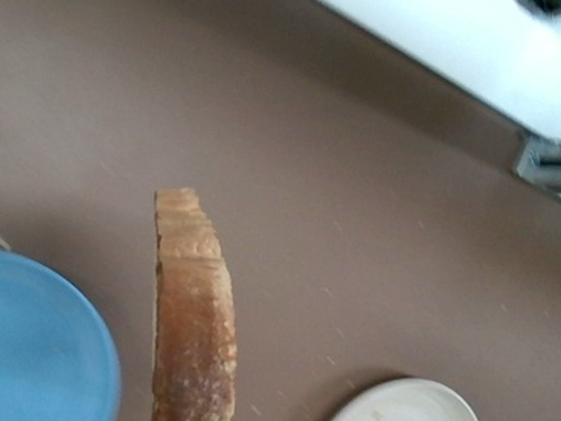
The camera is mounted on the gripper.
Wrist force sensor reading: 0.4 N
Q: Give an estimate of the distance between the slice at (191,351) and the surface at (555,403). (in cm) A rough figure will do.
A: ~65 cm
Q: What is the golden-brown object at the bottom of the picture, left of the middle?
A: It is a piece of bread with a browned crust.
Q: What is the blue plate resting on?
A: The blue plate is on a flat brown surface.
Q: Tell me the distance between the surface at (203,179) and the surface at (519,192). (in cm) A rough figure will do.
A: ~33 cm
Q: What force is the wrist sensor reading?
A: The wrist force sensor reads 0.4 N.
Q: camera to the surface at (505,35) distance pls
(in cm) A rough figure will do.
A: ~59 cm
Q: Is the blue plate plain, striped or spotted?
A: Plain
